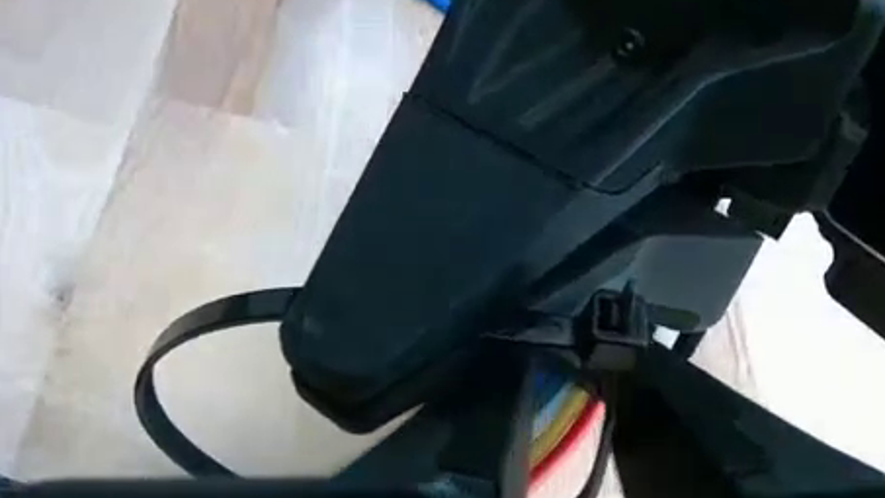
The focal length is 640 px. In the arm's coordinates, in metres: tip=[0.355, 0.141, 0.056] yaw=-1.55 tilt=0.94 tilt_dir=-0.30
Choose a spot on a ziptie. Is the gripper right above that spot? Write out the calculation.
Ziptie: pixel (221, 375)
Spot straight below the gripper: (444, 437)
Error right in the picture ≈ -0.058 m
Error up in the picture ≈ 0.009 m
Picture right, in the arm's axes = (cos(yaw), sin(yaw)) = (cos(-1.55), sin(-1.55)) = (0.021, -1.000)
Picture up, in the arm's axes = (-sin(yaw), cos(yaw)) = (1.000, 0.021)
Move = error right × picture right + error up × picture up = -0.058 × (0.021, -1.000) + 0.009 × (1.000, 0.021) = (0.008, 0.058) m
Goal = tip + move = (0.355, 0.141) + (0.008, 0.058) = (0.363, 0.199) m
Length of the move = √(0.008² + 0.058²) = 0.059 m
Lined up (within 0.02 m)? 0.059 ≥ 0.02, so no
